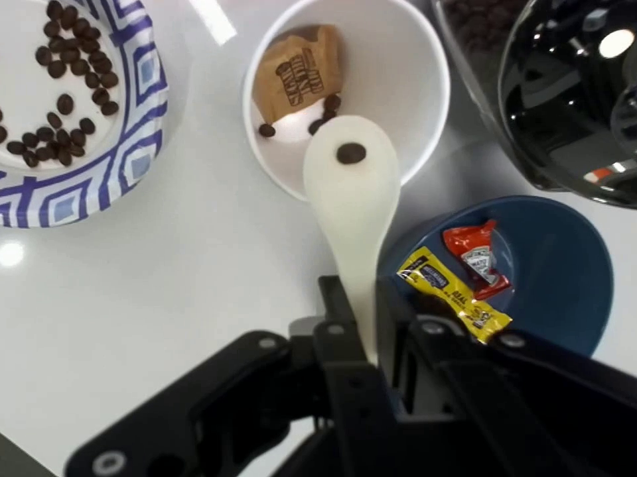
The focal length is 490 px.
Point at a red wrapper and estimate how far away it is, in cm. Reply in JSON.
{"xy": [466, 239], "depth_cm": 35.4}
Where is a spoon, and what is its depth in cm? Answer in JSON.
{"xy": [351, 167], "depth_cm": 17.0}
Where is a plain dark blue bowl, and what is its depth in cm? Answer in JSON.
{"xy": [551, 256], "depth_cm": 34.4}
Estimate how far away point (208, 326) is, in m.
0.357
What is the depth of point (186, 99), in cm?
29.7
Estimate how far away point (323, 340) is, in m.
0.120
